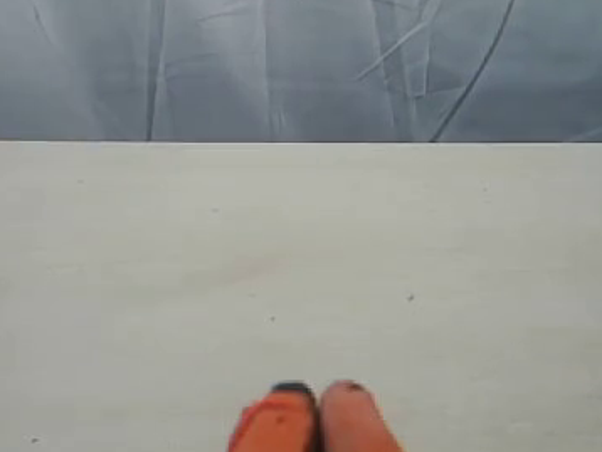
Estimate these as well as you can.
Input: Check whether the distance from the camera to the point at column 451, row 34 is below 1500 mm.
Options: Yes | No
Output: Yes
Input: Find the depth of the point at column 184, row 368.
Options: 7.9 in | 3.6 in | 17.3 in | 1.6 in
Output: 17.3 in
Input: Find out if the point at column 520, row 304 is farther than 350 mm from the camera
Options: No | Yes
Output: Yes
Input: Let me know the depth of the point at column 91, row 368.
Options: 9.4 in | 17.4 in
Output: 17.4 in
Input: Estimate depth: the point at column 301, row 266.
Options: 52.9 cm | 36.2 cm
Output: 52.9 cm
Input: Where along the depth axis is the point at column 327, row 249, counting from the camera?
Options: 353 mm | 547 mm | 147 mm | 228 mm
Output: 547 mm
